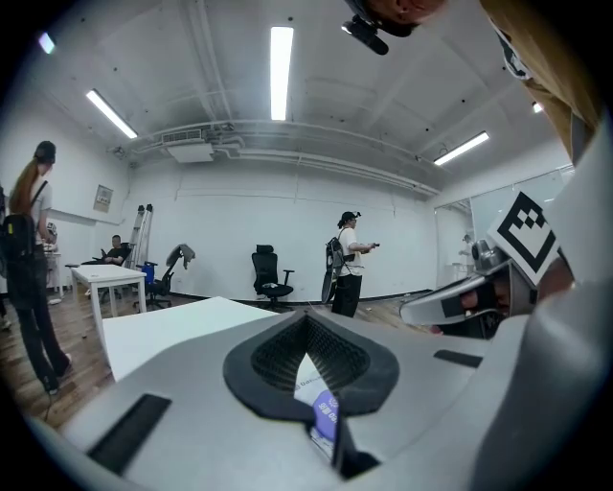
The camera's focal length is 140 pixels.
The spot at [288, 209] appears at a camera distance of 2.87m.
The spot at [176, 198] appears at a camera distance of 2.42m.
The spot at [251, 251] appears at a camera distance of 2.67m.
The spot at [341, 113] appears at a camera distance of 2.30m.
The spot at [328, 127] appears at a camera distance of 1.93m.
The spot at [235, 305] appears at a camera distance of 0.67m.
